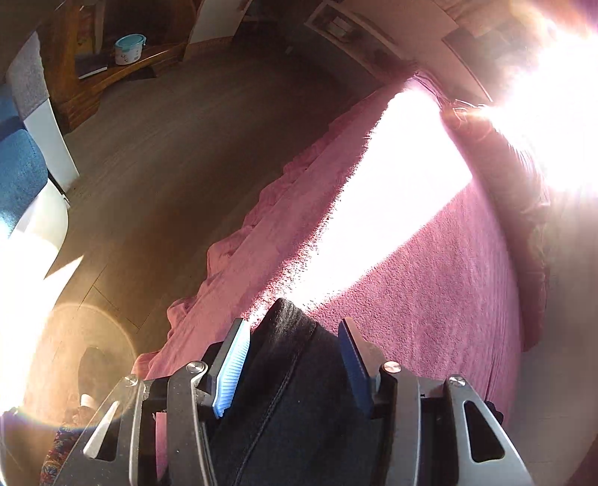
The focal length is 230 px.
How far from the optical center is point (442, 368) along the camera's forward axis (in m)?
0.21

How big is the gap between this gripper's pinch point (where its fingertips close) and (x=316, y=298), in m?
0.03

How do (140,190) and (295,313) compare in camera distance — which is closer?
(295,313)

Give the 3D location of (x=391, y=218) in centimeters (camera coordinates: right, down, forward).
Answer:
(9.9, -4.2, 21.2)

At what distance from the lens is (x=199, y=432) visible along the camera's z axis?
0.05 m

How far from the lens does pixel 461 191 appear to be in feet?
1.13

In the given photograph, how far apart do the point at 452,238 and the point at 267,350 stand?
0.962ft

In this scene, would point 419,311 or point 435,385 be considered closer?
point 435,385

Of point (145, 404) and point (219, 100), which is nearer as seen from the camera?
point (145, 404)

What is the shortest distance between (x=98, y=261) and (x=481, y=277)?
85.7cm

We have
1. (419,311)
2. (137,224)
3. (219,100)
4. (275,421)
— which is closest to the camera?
(275,421)

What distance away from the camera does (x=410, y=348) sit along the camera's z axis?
186mm

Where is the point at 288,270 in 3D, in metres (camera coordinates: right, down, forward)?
(-0.003, 0.007, 0.156)

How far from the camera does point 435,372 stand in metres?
0.20

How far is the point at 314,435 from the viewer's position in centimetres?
10.8

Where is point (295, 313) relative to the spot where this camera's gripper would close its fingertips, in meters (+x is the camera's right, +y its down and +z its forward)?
(0.002, -0.002, 0.009)

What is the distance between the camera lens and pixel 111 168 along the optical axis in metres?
0.47

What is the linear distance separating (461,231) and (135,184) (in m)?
0.77

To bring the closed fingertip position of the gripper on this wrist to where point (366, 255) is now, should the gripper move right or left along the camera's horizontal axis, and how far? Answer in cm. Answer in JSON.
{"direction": "right", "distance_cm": 6.1}

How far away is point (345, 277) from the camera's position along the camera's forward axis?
0.17 m

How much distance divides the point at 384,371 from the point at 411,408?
2.2cm

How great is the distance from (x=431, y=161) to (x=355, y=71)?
0.94 metres

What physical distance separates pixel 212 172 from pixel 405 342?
0.65 metres

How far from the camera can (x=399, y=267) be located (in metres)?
0.20

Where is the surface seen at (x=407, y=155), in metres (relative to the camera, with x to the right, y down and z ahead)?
(0.160, -0.148, 0.267)

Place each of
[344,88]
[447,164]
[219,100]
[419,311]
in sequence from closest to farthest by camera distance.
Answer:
[419,311], [447,164], [219,100], [344,88]

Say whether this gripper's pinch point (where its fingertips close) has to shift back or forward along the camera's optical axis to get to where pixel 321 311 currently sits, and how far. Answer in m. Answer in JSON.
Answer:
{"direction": "forward", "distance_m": 0.026}
